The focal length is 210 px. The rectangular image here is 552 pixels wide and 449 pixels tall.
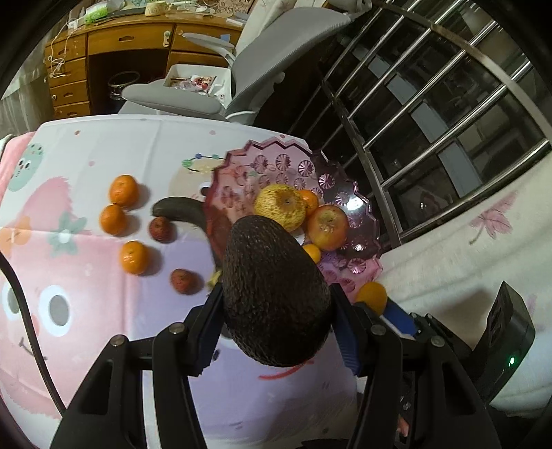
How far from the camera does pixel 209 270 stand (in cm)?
26.3

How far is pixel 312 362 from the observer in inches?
10.43

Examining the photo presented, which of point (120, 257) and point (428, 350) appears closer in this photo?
point (428, 350)

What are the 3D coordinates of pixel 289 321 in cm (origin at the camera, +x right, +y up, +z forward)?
(0.6, -3.5, 8.0)

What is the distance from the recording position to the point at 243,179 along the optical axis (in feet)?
0.957

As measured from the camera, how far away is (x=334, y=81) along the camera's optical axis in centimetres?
53.8

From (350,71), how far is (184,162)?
21.65 inches

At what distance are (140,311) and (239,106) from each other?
1.669 ft

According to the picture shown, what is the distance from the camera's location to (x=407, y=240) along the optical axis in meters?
0.351

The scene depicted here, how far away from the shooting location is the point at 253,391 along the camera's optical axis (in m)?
0.219

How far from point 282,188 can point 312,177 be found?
0.102m

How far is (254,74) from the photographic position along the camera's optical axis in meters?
0.423

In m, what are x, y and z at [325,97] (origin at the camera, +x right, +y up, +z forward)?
(0.165, 0.447, 0.575)

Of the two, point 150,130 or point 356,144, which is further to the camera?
point 356,144

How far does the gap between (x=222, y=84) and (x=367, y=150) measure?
638 mm

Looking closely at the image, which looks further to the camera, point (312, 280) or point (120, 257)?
point (120, 257)

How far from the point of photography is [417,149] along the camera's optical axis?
0.332m
